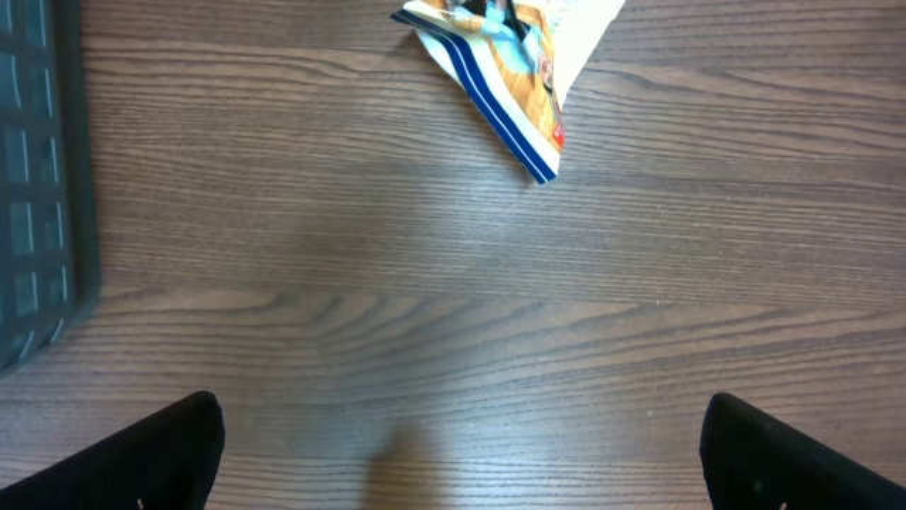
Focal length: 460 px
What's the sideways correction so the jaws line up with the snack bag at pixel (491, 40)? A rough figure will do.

Right by 2 cm.

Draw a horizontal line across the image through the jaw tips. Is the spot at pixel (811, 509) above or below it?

Below.

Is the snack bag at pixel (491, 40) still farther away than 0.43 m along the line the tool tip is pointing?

No.

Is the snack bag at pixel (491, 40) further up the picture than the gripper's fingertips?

Yes.

